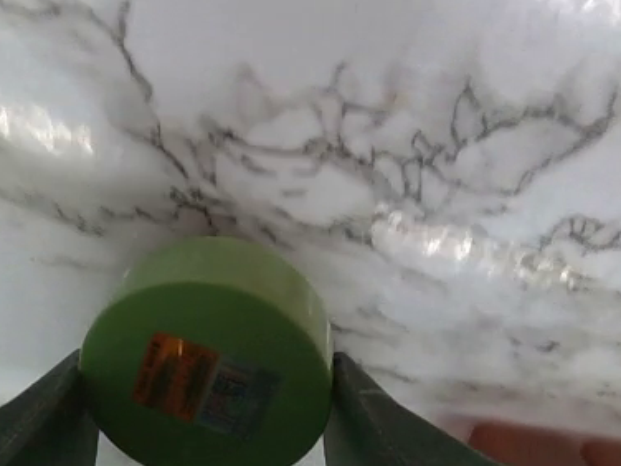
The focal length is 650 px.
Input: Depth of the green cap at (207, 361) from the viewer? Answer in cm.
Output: I'd say 11.7 cm.
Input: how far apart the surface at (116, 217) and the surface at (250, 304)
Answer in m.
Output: Estimated: 0.040 m.
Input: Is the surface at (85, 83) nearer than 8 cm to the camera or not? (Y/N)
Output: N.
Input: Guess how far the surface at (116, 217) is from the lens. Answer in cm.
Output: The depth is 13.4 cm.
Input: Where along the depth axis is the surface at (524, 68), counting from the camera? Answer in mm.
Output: About 129 mm from the camera.
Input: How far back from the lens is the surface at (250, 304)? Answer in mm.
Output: Depth: 113 mm.
